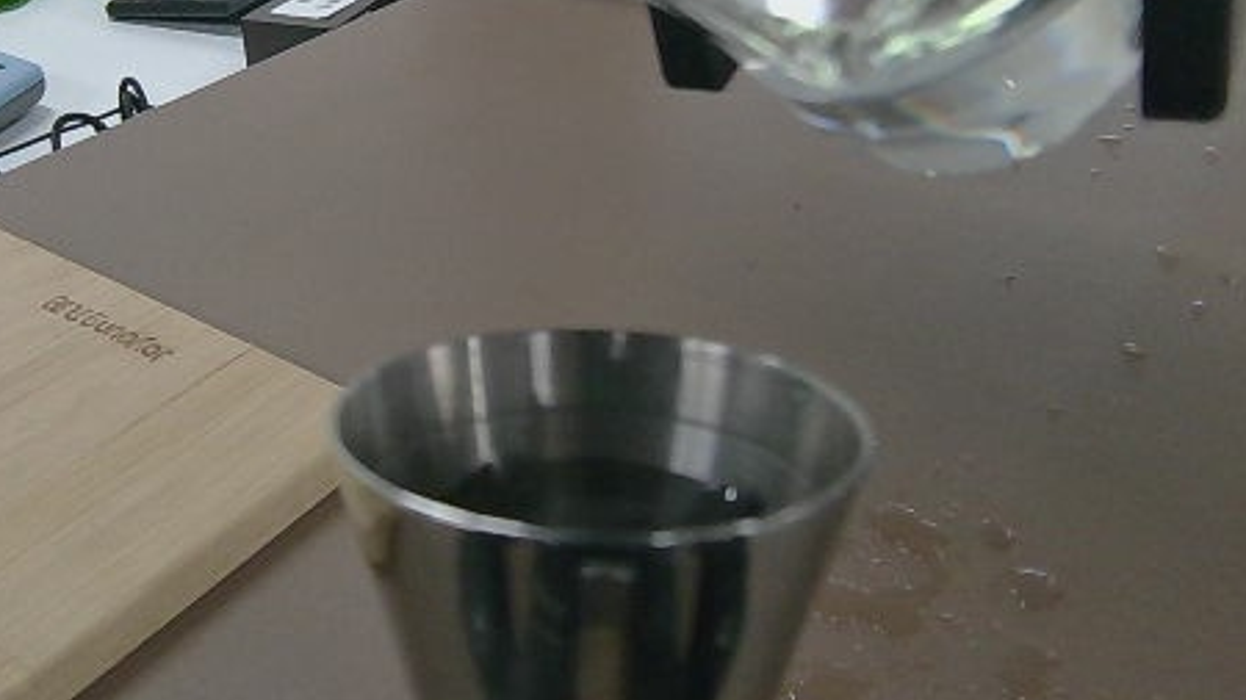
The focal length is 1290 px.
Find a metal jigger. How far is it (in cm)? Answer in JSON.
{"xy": [646, 640], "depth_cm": 10.3}
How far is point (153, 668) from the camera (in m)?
0.353
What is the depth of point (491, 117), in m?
0.674
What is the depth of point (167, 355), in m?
0.461
